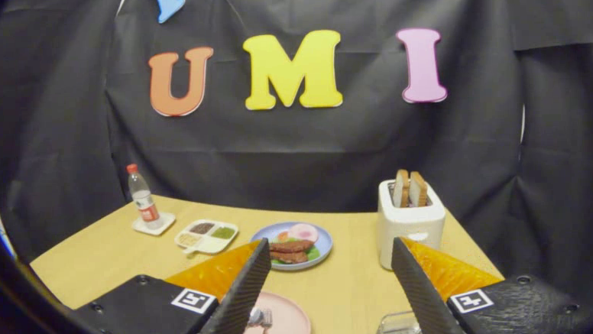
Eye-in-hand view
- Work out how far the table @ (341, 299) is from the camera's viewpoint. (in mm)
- Around 394 millimetres.
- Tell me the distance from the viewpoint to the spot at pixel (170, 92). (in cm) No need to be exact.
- I'd estimate 84 centimetres.
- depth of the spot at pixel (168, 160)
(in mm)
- Approximately 923 millimetres.
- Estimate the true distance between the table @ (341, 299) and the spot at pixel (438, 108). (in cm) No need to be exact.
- Around 73 centimetres, point to point.
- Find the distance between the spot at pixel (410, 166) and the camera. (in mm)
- It's about 790 millimetres away.
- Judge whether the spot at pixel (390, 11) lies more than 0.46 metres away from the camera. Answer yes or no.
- Yes.
